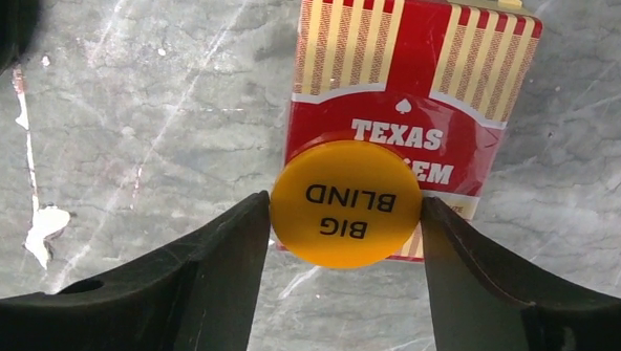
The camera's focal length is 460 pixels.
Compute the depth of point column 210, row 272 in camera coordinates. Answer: 97 mm.
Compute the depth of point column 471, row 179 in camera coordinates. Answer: 142 mm.
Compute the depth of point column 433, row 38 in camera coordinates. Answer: 117 mm.
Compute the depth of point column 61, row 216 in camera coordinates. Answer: 184 mm.
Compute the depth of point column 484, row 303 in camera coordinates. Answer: 72 mm.
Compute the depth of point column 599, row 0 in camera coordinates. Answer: 128 mm.
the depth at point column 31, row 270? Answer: 200 mm.
